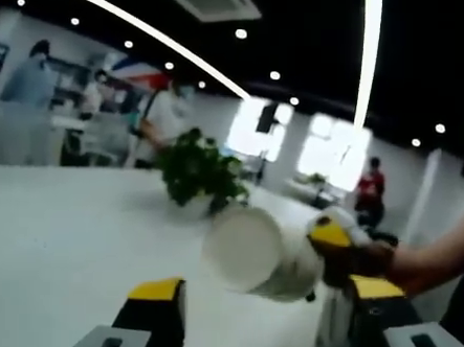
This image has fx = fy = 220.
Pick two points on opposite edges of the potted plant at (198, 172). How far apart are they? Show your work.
Real size ≈ 28.2 cm
Edge pixels: (166, 185), (236, 158)
Apparent size = sqrt((236 - 166)^2 + (185 - 158)^2) = 75 px
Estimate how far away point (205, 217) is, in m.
0.88
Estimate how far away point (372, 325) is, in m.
0.06
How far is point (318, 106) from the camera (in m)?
5.17
